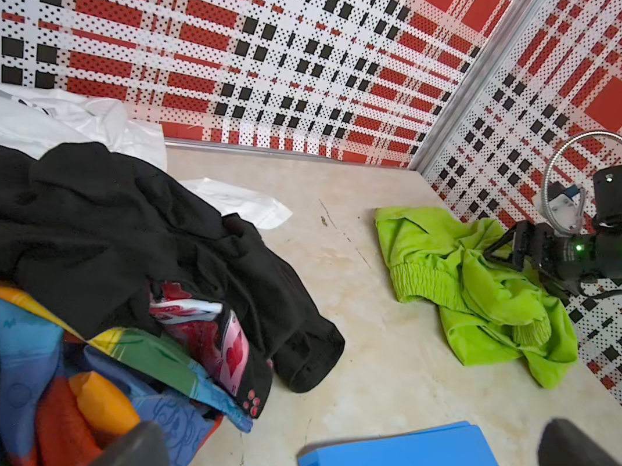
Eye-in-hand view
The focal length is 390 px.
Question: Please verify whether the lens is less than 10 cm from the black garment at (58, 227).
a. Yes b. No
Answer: b

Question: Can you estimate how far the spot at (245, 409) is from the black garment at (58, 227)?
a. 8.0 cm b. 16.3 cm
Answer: b

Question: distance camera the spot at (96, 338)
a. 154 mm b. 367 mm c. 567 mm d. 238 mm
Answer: d

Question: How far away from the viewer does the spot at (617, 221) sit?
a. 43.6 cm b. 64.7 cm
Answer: a

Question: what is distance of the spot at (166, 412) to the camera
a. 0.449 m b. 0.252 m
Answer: b

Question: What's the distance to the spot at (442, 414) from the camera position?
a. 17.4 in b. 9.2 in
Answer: a

